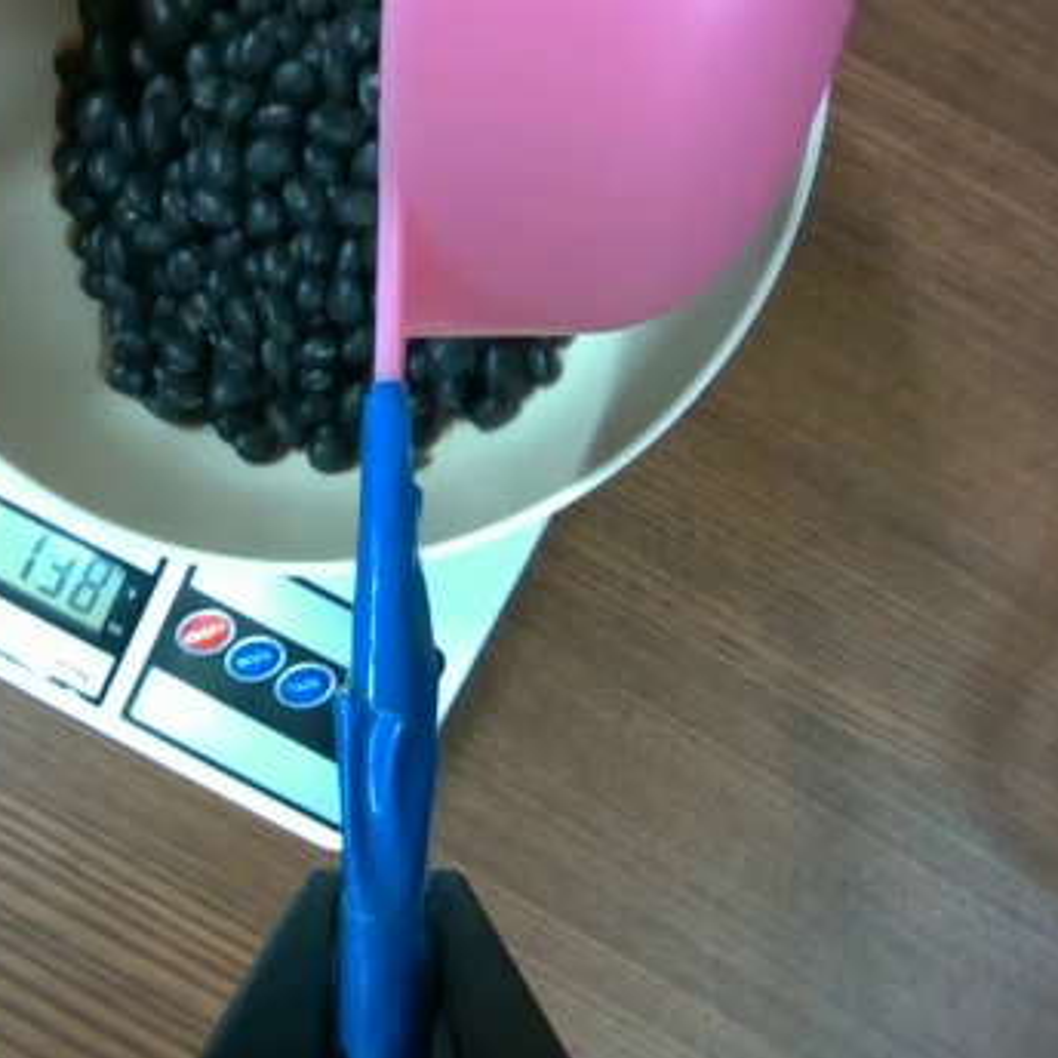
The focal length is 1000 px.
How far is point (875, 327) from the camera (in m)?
0.257
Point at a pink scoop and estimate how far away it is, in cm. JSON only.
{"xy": [595, 121], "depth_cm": 9.7}
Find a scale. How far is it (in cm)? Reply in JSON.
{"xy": [186, 650], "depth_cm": 25.3}
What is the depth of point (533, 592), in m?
0.266
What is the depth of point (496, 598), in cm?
24.5
